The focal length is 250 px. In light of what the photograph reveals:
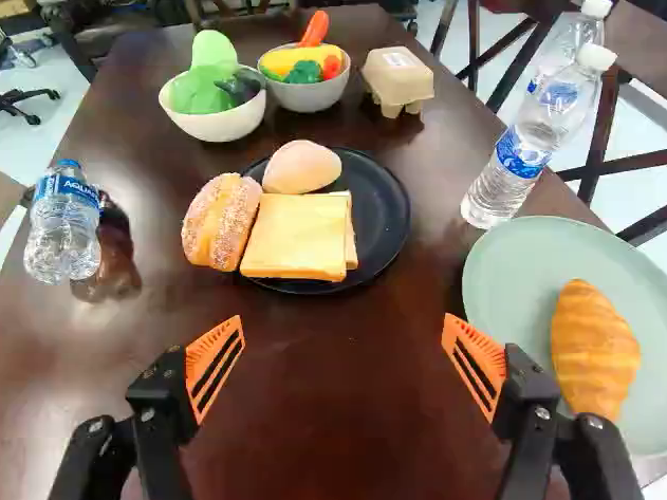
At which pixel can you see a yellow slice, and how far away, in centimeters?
[297,232], 28.5 centimeters

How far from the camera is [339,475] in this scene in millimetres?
193

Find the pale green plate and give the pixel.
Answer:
(508, 276)

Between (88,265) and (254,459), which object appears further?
(88,265)

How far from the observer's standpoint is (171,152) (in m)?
0.43

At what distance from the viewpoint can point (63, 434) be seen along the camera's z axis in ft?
0.70

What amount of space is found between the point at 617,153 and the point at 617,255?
6.611 feet

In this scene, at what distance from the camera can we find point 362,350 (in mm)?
248

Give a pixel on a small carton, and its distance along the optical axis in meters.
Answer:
(397,77), 0.425 meters

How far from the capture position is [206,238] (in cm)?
25.2

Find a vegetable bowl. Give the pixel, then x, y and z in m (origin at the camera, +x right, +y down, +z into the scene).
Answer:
(312, 94), at (-0.035, -0.262, 0.439)

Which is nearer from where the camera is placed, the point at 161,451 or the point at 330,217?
the point at 161,451

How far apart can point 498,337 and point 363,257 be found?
0.16 m

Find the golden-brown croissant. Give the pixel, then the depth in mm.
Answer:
(595, 350), 201 mm

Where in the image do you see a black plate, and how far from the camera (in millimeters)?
[392,217], 334 millimeters

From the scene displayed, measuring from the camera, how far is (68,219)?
288 millimetres

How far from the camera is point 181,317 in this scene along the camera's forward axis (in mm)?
274

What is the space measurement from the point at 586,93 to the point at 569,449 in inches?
10.60

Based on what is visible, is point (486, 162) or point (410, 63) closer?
point (486, 162)

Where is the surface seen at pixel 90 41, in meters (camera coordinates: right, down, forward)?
(-1.603, -1.374, 1.686)

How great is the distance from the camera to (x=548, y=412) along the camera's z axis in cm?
9.9

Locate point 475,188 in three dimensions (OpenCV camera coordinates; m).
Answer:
(0.179, -0.077, 0.315)

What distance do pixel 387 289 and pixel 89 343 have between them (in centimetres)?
32.3
